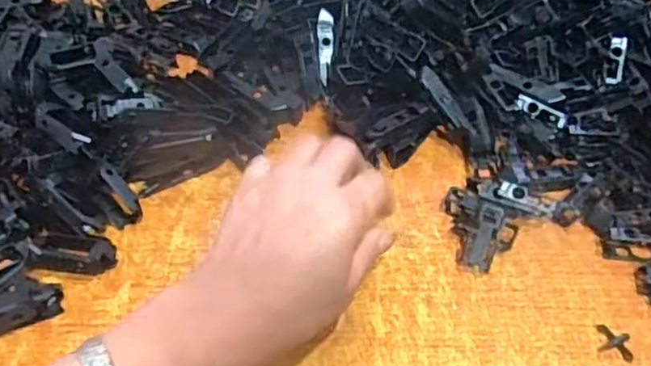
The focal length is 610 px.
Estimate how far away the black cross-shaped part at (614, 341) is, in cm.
34.6
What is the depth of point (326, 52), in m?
0.495
